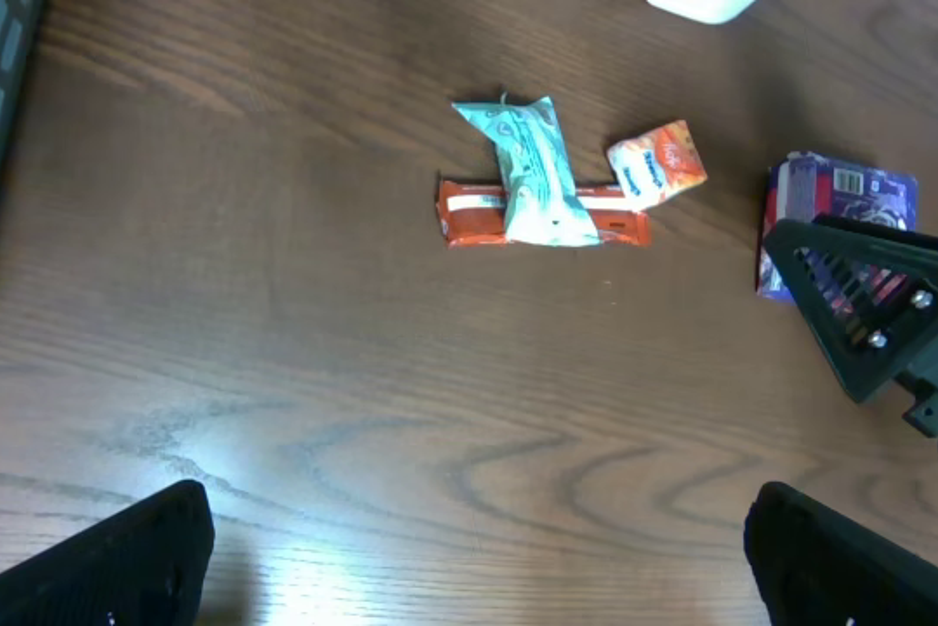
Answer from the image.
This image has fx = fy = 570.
Tell me the sideways distance I'd have to cover to line up with the orange snack packet at (468,202).

0.5 centimeters left

Advance the TCP 15 centimeters along its approach direction: would it remain short of the orange snack packet at (468,202)?

Yep

Lateral offset direction of the pale green packet at (549,219) relative to the TCP: left or right?

Right

What is the remaining forward travel for the fingers to reach the pale green packet at (549,219)?

29.6 centimeters

